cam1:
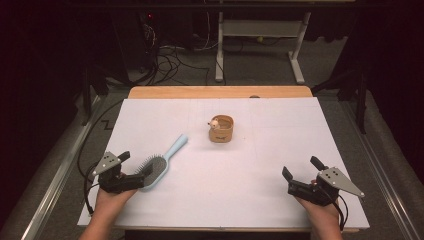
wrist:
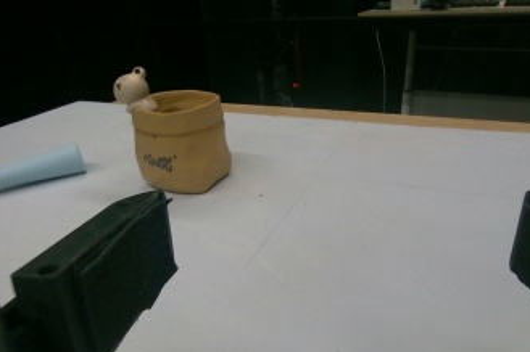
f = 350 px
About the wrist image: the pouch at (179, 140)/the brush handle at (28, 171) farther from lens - the brush handle
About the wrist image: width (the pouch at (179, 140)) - 0.08 metres
